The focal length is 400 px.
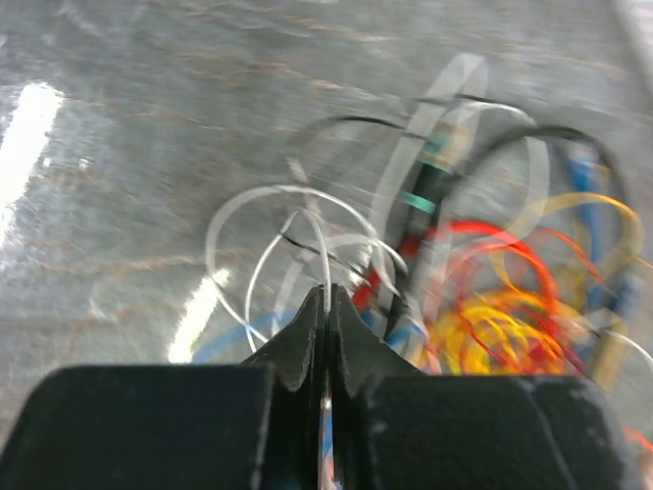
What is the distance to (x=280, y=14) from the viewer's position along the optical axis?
0.156 m

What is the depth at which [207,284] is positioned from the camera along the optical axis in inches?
6.90

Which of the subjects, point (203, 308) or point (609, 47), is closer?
point (203, 308)

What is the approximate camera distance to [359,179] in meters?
0.193

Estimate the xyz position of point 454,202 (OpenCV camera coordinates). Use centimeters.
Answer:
(6.8, -2.4, 22.3)

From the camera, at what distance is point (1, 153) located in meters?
0.132

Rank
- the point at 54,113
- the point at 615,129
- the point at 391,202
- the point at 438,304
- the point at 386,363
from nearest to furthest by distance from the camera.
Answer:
the point at 386,363 < the point at 54,113 < the point at 391,202 < the point at 438,304 < the point at 615,129

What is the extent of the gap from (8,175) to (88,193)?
0.078ft

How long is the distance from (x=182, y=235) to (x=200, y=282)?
0.074ft

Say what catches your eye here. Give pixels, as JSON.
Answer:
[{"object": "thin white cable", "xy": [323, 256]}]

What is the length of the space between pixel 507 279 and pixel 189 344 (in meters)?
0.196

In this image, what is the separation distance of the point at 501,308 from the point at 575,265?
3.28 inches

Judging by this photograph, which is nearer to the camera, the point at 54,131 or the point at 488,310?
the point at 54,131

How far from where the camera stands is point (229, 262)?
0.177 m

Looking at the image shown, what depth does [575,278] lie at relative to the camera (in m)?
0.292

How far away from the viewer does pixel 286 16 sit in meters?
0.157

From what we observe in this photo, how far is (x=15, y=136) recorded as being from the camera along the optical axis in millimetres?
132

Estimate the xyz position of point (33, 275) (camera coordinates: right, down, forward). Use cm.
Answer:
(-11.0, 1.1, 14.6)
